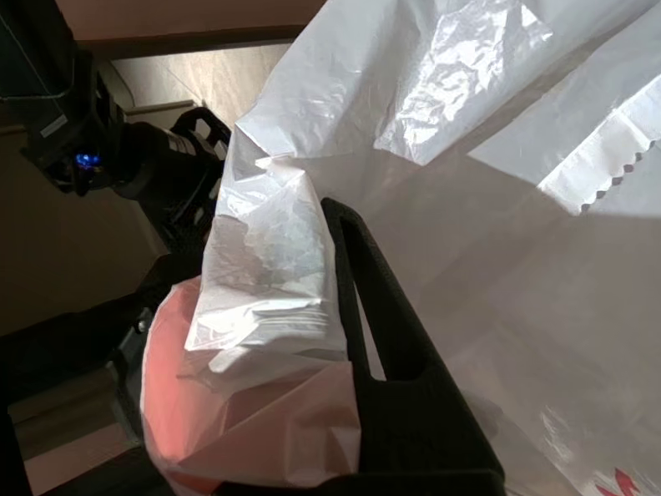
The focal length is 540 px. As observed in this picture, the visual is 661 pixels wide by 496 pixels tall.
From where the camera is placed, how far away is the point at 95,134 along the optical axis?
0.463 meters

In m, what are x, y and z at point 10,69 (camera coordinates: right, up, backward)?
(-0.226, 0.126, -0.352)

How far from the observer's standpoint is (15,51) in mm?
338

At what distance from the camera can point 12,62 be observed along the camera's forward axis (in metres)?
0.346

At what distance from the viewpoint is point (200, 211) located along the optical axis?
0.616m

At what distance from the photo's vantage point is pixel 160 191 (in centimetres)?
57.5

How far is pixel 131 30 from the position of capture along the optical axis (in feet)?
2.204

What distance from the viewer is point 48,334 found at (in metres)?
0.249

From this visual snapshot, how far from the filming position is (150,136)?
0.552m

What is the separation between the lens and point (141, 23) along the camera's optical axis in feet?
2.199

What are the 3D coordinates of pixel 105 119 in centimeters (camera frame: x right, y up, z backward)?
(-20.9, 11.9, -47.5)

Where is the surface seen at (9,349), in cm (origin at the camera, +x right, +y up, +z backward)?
(-15.3, -4.8, -24.0)
